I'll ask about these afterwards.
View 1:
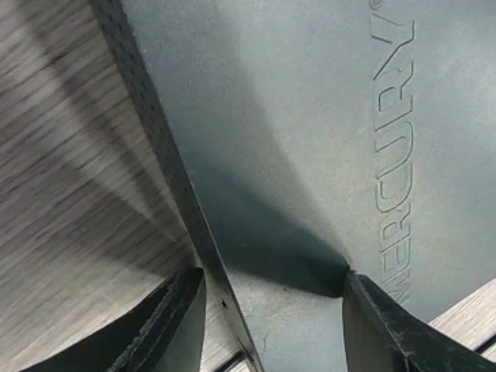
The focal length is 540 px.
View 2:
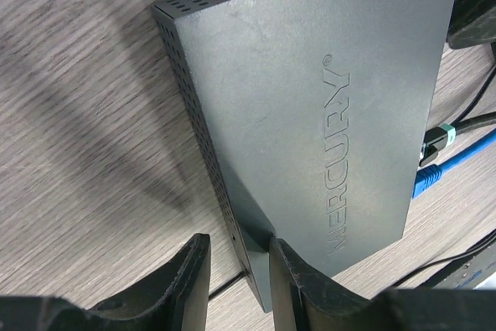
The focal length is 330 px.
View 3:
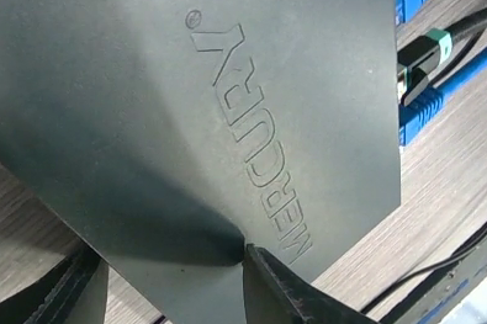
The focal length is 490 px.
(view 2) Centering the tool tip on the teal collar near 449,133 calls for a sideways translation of 12 cm to the right.
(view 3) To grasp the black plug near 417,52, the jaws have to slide right.
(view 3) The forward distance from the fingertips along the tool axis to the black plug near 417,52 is 5 cm.
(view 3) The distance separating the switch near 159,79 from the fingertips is 7 cm.
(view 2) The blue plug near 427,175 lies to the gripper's right.
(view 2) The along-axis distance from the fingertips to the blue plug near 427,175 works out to 6 cm.
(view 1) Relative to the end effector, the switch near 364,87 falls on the right.
